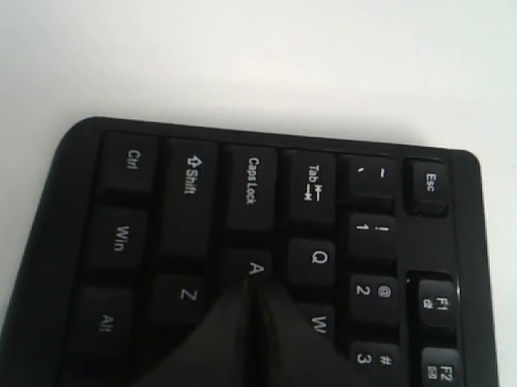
Q: How big is the sideways gap from the hand to the keyboard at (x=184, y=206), and which way?
A: 2.0 centimeters to the left
Q: Advance the TCP 1 centimeter along its approach direction: would it remain short of the keyboard? (yes/no)
A: Yes
